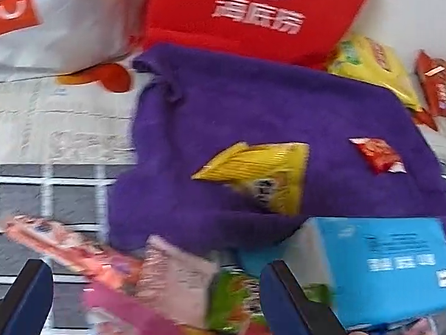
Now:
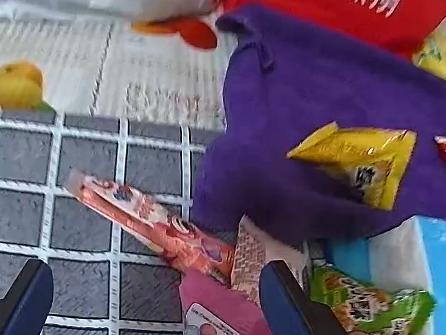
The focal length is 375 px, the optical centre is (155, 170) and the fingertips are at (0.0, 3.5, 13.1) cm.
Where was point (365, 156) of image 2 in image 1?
[261, 170]
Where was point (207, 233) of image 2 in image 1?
[120, 252]
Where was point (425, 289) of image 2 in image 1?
[324, 282]
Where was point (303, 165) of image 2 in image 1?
[208, 184]
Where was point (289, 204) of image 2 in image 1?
[196, 221]
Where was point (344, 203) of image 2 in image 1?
[248, 214]
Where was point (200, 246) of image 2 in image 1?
[111, 263]
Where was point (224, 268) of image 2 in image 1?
[133, 280]
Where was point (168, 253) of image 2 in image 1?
[90, 271]
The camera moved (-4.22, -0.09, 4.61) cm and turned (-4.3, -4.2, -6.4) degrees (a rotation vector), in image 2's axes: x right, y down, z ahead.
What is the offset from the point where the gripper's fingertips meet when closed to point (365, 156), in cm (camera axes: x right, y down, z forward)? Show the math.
In image 1: (261, 170)
Lens distortion: too large to triangulate
Depth by eye ≈ 23.1 cm
Right of the camera ≈ 14.6 cm
Down from the camera ≈ -1.0 cm
Offset = (right, down, depth) - fingertips = (14.6, -1.0, 23.1) - (0.0, 3.5, 13.1) = (14.6, -4.5, 10.0) cm
If I closed now, would that point be between the fingertips? no
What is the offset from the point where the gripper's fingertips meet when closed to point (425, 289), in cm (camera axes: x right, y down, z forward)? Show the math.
In image 1: (324, 282)
Lens distortion: too large to triangulate
Depth by eye ≈ 17.7 cm
Right of the camera ≈ 16.5 cm
Down from the camera ≈ 7.3 cm
Offset = (right, down, depth) - fingertips = (16.5, 7.3, 17.7) - (0.0, 3.5, 13.1) = (16.5, 3.8, 4.6) cm
If I closed now, would that point be between the fingertips? no
